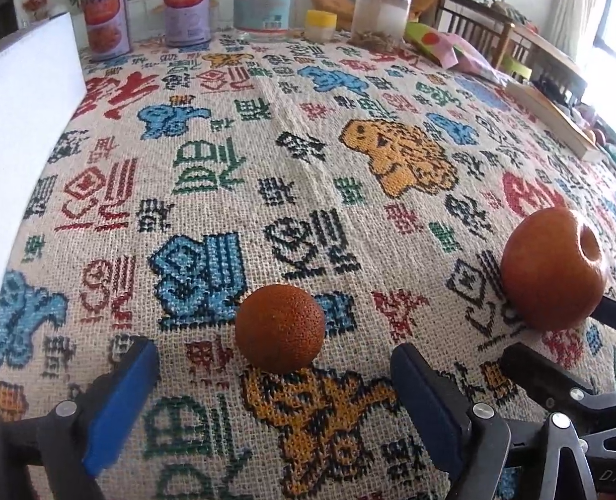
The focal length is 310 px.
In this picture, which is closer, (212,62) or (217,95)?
(217,95)

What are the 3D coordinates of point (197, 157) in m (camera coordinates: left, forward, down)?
(0.069, 0.184, -0.060)

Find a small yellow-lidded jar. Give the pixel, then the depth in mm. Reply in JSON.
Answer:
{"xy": [320, 25], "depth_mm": 373}

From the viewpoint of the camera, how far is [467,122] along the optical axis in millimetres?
289

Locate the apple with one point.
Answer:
(553,269)

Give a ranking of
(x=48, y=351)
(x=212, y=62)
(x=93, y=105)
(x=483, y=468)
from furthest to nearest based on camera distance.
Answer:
(x=212, y=62), (x=93, y=105), (x=48, y=351), (x=483, y=468)

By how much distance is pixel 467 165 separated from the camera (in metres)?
0.229

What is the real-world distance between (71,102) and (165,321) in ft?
0.803

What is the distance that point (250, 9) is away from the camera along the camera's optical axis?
1.046 feet

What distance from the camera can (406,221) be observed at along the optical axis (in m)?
0.176

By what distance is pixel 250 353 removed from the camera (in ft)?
0.326

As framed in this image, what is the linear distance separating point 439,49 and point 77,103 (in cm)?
50.6

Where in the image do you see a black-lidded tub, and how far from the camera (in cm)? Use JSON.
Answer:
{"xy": [381, 10], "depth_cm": 35.4}

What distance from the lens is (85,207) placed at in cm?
14.7

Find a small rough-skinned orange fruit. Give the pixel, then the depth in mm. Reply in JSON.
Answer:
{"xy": [279, 328], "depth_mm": 97}

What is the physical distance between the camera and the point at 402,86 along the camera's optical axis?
12.50 inches

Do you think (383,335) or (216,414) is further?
(383,335)

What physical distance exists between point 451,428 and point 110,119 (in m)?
0.291

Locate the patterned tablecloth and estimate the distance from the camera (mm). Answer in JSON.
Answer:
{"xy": [226, 169], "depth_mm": 181}

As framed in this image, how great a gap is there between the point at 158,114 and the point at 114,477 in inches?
9.65

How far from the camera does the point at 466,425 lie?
65 millimetres

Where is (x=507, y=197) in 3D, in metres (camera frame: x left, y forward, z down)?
(-0.165, 0.216, -0.044)
